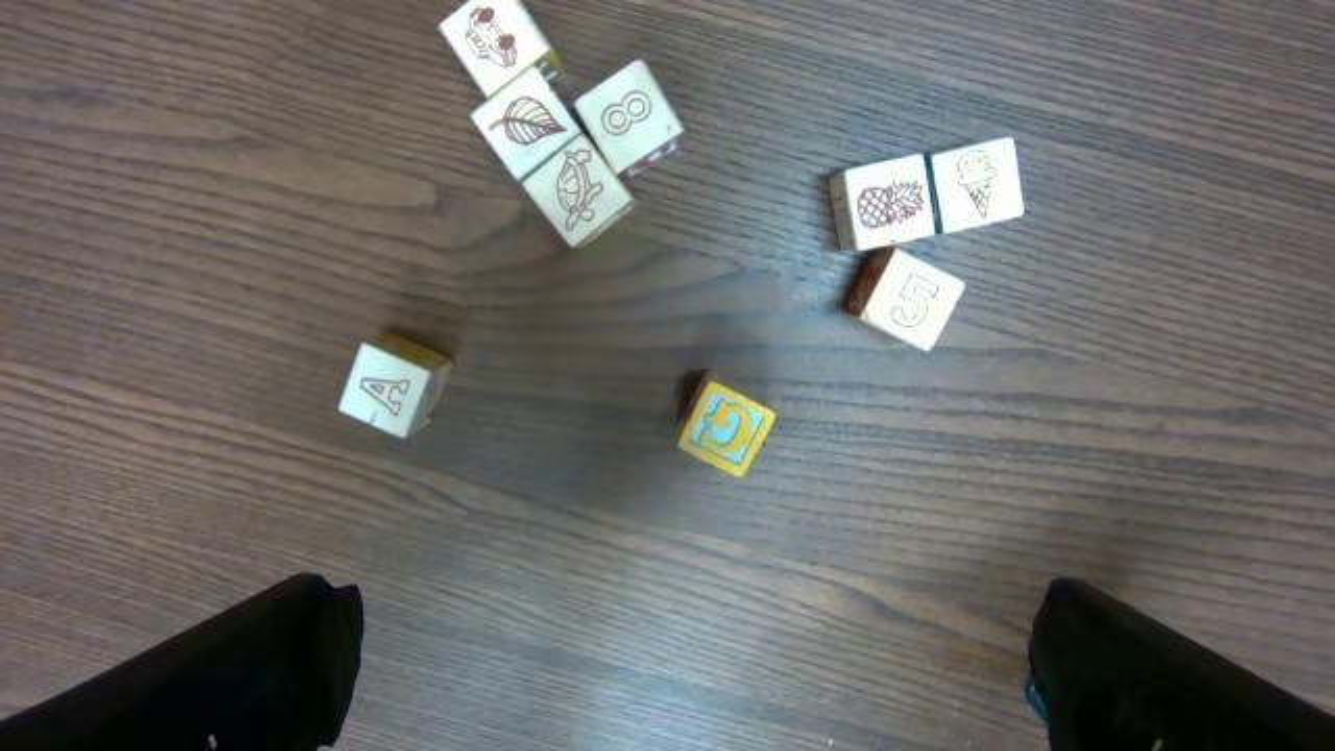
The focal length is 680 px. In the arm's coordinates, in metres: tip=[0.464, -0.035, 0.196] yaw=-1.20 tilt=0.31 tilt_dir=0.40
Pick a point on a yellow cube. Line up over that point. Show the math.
Yellow cube: at (731, 420)
Going straight down, the gripper lands at: (672, 386)
Gap right in the picture ≈ 0.024 m
Gap up in the picture ≈ -0.008 m
Picture right, in the arm's axes = (cos(yaw), sin(yaw)) = (cos(-1.20), sin(-1.20)) = (0.362, -0.932)
Picture up, in the arm's axes = (-sin(yaw), cos(yaw)) = (0.932, 0.362)
Move = gap right × picture right + gap up × picture up = 0.024 × (0.362, -0.932) + (-0.008) × (0.932, 0.362) = (0.001, -0.025) m
Goal = tip + move = (0.464, -0.035) + (0.001, -0.025) = (0.465, -0.060) m
Length of the move = √(0.001² + (-0.025)²) = 0.025 m
Lined up before the move (within 0.02 m)? 0.025 ≥ 0.02, so no
